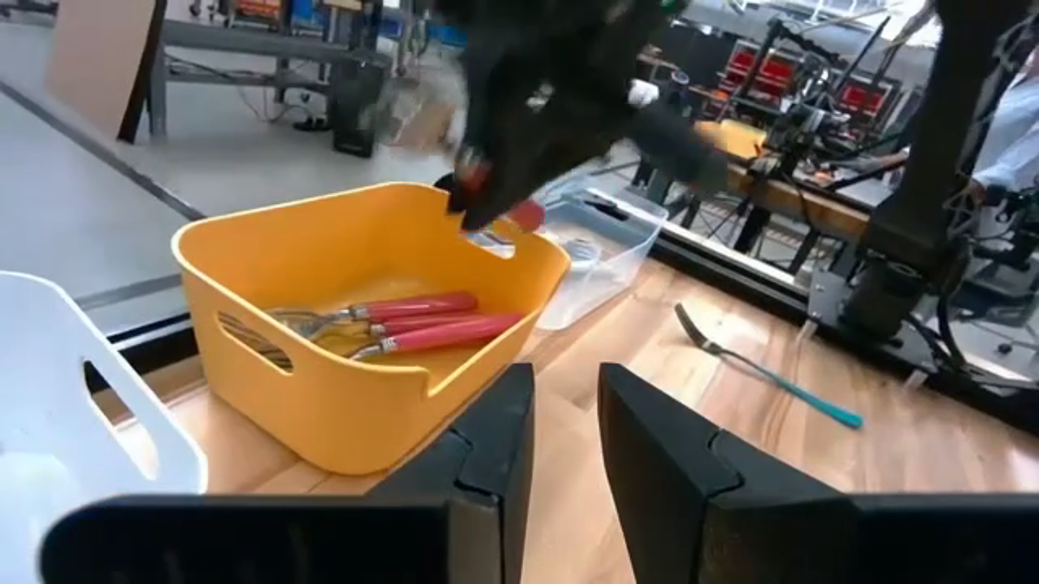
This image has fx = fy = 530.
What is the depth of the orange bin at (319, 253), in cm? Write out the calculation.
Actual span ≈ 20.4 cm
Edge pixels: (203, 363), (553, 293)
Span in the image = √((553 − 203)² + (363 − 293)²) = 357 px
Depth = focal length × actual span / span in the image = 530 × 20.4 / 357 = 30.3 cm
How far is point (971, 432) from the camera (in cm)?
46.8
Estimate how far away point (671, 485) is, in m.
0.07
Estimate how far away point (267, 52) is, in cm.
325.4
